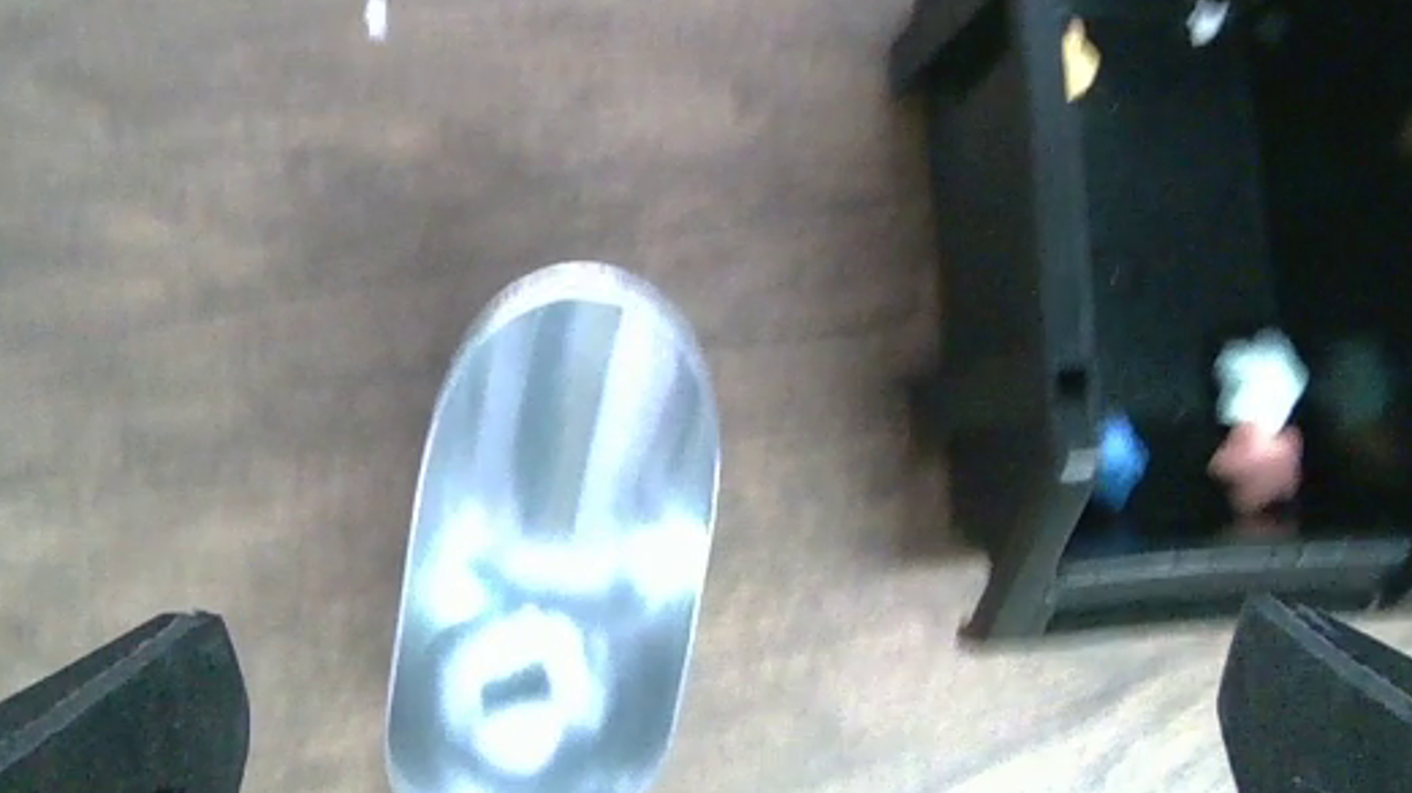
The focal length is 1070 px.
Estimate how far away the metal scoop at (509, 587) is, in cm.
20.8
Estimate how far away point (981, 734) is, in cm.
26.4
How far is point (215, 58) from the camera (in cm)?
25.8
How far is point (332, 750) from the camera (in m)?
0.24
